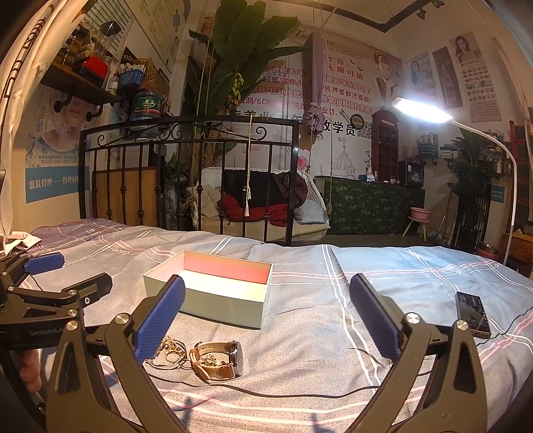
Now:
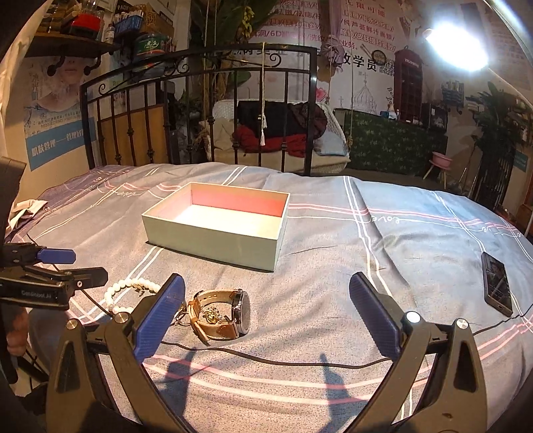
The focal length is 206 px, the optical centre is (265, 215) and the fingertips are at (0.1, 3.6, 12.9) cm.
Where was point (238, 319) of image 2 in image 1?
[234, 363]
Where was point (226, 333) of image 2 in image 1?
[224, 374]
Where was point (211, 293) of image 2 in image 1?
[208, 344]
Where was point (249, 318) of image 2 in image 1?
[242, 365]
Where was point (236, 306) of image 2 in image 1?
[232, 352]
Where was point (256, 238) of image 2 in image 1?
[245, 301]
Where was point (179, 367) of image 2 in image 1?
[186, 398]
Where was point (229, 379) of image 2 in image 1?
[229, 408]
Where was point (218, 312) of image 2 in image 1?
[215, 359]
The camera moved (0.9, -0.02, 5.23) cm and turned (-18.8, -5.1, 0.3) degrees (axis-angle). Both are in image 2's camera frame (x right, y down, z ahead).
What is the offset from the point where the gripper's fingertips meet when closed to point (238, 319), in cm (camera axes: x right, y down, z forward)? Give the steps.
Same point in image 1: (234, 363)
Lens distortion: too large to triangulate
Depth ≈ 15.2 cm
Right of the camera ≈ -2.2 cm
Down from the camera ≈ 8.5 cm
Offset = (right, down, depth) − fingertips = (-2.2, 8.5, 15.2) − (0.1, 3.6, 12.9) = (-2.3, 4.9, 2.3) cm
If I closed now, would that point be between the fingertips? no
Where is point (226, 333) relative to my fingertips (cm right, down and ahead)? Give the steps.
Same point in image 1: (224, 374)
Lens distortion: too large to triangulate
Depth ≈ 15.1 cm
Right of the camera ≈ -3.3 cm
Down from the camera ≈ 10.0 cm
Offset = (right, down, depth) − fingertips = (-3.3, 10.0, 15.1) − (0.1, 3.6, 12.9) = (-3.4, 6.4, 2.2) cm
If I closed now, would that point be between the fingertips? no
